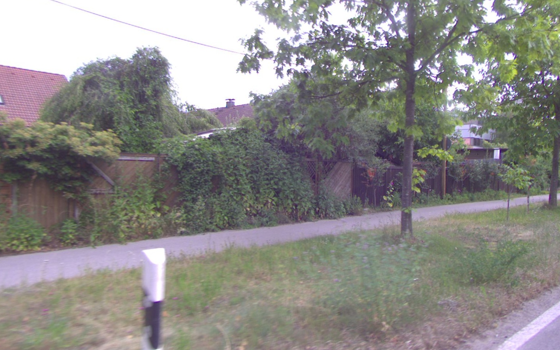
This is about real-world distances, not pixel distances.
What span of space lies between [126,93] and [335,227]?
23.2 feet

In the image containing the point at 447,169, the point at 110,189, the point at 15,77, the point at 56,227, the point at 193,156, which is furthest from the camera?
the point at 15,77

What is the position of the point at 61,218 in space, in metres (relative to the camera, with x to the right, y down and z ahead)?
(-4.67, 0.90, 8.40)

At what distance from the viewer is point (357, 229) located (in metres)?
8.81

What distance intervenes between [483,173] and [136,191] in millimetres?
18373

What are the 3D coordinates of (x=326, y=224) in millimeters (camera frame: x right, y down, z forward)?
(1308, 1325, 10660)

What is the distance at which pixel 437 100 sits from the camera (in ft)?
28.5

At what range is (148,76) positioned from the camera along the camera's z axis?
11882 mm

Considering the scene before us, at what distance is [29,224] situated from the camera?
25.2 feet

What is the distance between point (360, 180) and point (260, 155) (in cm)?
496

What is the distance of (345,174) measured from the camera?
46.8 feet

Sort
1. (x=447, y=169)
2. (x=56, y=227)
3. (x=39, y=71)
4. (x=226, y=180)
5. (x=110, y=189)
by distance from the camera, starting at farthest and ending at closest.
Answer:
(x=39, y=71) > (x=447, y=169) > (x=226, y=180) > (x=110, y=189) > (x=56, y=227)

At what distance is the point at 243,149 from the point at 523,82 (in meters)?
9.88

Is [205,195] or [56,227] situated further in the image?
[205,195]

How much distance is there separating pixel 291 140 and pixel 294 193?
1.87 meters

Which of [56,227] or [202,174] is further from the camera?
[202,174]

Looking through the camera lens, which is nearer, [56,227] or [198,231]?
[56,227]

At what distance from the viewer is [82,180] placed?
879cm

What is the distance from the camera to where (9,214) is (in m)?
7.73

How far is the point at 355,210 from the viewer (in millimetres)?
13423

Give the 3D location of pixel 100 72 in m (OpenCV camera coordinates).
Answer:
(-5.45, -3.01, 11.79)

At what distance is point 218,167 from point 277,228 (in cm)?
233

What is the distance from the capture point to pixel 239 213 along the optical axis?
10263 millimetres
